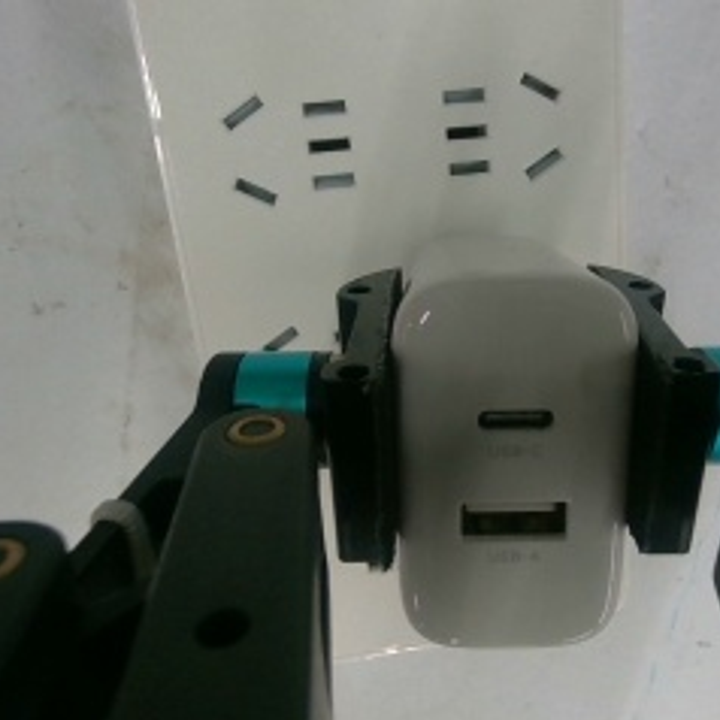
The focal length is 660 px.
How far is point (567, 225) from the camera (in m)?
0.128
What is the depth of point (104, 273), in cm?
14.8
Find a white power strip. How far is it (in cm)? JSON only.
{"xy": [391, 152], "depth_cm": 12.1}
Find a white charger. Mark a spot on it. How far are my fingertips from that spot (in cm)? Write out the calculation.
Where the fingertips would meet: pixel (492, 400), depth ~ 11.2 cm
White charger: pixel (515, 452), depth ~ 9.0 cm
Forward = object depth - fingertip depth = 9.0 - 11.2 = -2.2 cm
Right of the fingertips ~ 0.1 cm
Down from the fingertips ~ 0.6 cm
Distance = sqrt(forward**2 + right**2 + down**2) = sqrt((-2.2)**2 + 0.1**2 + 0.6**2) = 2.3 cm
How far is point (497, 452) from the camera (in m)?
0.090
